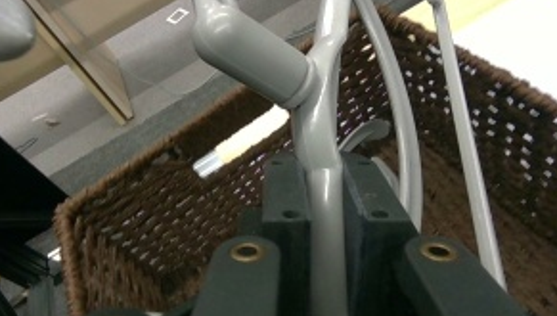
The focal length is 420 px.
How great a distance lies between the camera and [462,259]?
0.226ft

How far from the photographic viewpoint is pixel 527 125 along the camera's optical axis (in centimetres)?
22.1

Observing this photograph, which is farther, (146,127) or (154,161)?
(146,127)

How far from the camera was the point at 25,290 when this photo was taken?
135.6 cm

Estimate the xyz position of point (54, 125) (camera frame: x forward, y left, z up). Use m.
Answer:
(1.893, 1.025, 0.149)

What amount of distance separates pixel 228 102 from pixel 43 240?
4.429 ft

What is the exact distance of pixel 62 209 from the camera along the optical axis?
27.4 centimetres

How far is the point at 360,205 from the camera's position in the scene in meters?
0.082

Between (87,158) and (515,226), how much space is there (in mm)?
1649

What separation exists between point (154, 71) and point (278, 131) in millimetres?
1711

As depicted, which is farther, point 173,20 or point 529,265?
point 173,20

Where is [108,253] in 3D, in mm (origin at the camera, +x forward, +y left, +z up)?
(293, 120, -68)

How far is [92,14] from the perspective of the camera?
1435 millimetres

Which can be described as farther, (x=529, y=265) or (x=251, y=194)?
(x=251, y=194)

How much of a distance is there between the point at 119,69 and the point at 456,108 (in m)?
2.030

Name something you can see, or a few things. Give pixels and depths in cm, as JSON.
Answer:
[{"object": "basket", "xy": [548, 158], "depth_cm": 22.2}]

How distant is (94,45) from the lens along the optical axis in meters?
1.508

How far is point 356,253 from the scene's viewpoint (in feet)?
0.260
